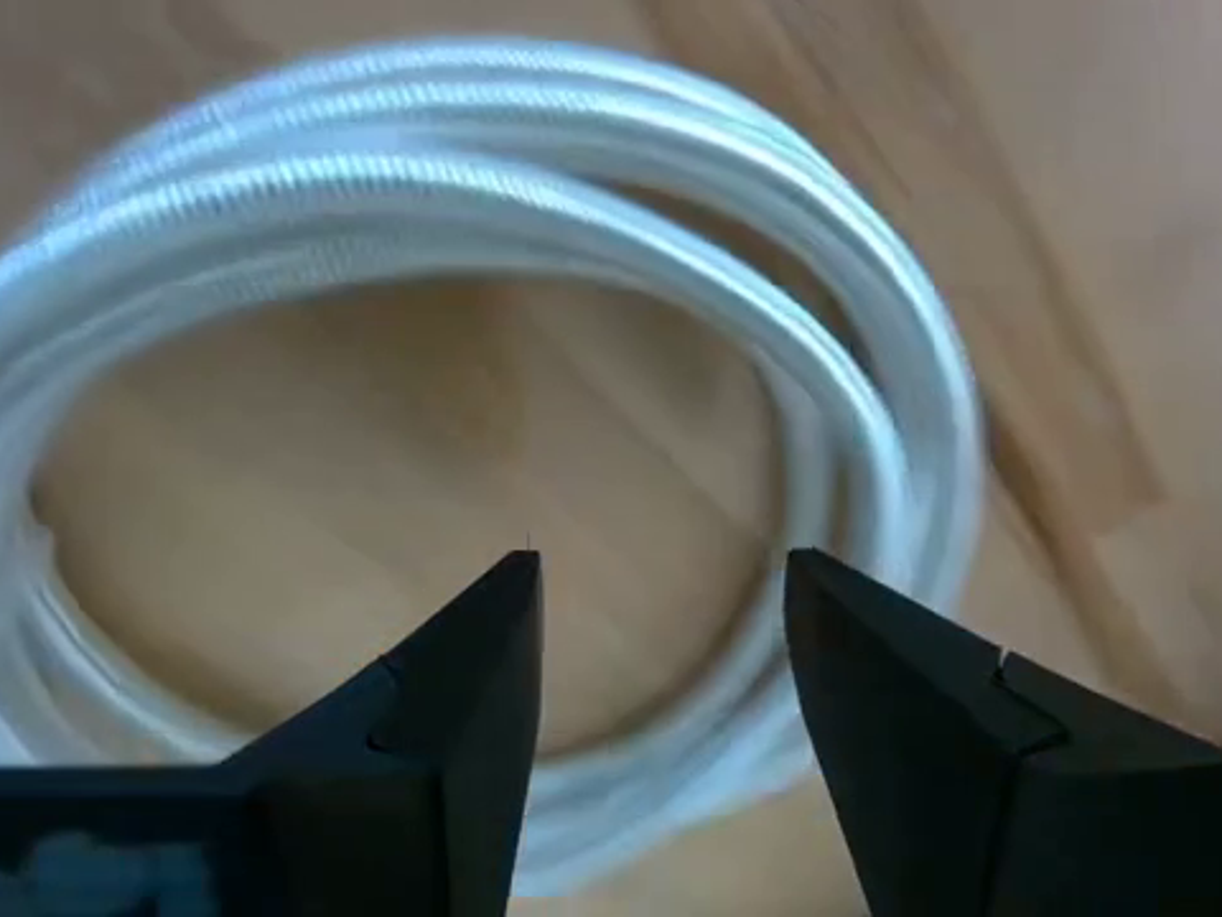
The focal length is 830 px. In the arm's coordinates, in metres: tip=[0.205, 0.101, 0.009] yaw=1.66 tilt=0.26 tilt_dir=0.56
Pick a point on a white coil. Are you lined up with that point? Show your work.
White coil: pixel (418, 156)
Going straight down, the gripper lands at: (656, 496)
Offset right in the picture ≈ -0.029 m
Offset up in the picture ≈ 0.054 m
Picture right, in the arm's axes = (cos(yaw), sin(yaw)) = (cos(1.66), sin(1.66)) = (-0.089, 0.996)
Picture up, in the arm's axes = (-sin(yaw), cos(yaw)) = (-0.996, -0.089)
Move = offset right × picture right + offset up × picture up = -0.029 × (-0.089, 0.996) + 0.054 × (-0.996, -0.089) = (-0.051, -0.034) m
Goal = tip + move = (0.205, 0.101) + (-0.051, -0.034) = (0.154, 0.067) m
Length of the move = √((-0.051)² + (-0.034)²) = 0.061 m
Lined up (within 0.02 m)? 0.061 ≥ 0.02, so no
